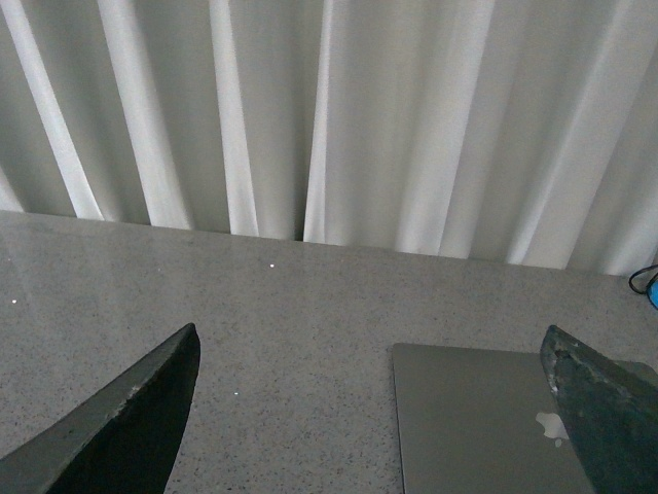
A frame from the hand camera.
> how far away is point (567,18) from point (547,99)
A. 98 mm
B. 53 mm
A
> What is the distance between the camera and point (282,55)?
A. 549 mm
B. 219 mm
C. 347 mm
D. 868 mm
A
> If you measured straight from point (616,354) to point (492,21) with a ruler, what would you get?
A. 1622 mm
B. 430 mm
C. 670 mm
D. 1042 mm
B
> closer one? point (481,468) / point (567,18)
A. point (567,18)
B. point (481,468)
B
